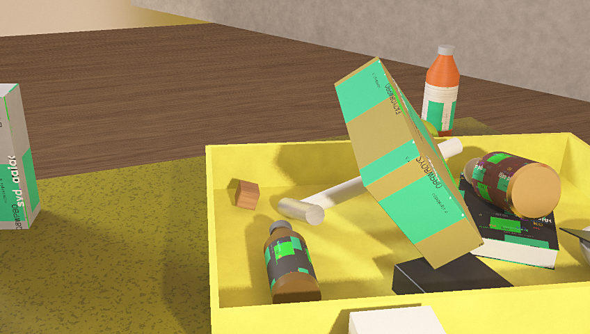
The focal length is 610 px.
| the bottle at column 289, row 266 camera range | 67cm. |
| the block at column 247, row 195 distance from lens | 88cm. |
| spatial distance the block at column 247, row 195 to the bottle at column 289, row 266 | 23cm. |
| farther target (the can at column 517, row 184, the box at column 405, row 165) | The can. |
| the box at column 405, row 165 / the can at column 517, row 184 distance | 23cm. |
| distance from the surface at column 245, row 327 to the surface at column 474, row 312 | 23cm. |
| nearest pick (the surface at column 297, row 228, the surface at column 280, row 138) | The surface at column 297, row 228. |
| depth at the surface at column 104, row 223 | 86cm. |
